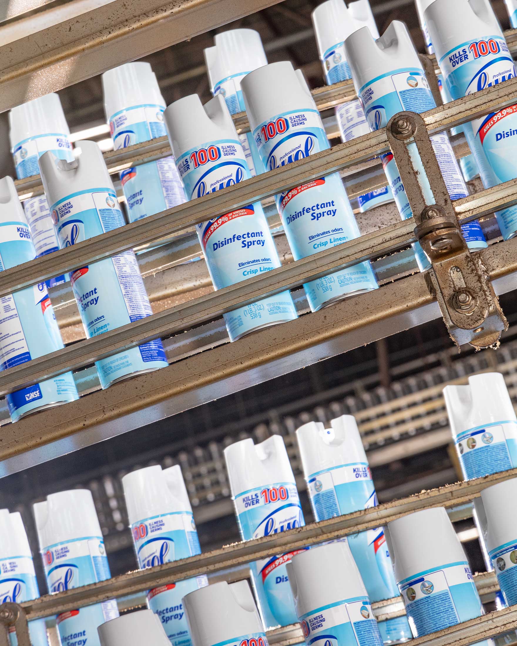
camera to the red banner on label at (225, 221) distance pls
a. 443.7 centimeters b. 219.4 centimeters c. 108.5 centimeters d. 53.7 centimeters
c

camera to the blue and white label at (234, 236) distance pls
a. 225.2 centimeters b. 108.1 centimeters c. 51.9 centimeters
b

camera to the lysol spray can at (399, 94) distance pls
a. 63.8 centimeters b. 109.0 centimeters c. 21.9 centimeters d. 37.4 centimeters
b

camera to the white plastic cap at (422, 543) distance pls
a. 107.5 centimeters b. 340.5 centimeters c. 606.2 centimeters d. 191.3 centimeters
a

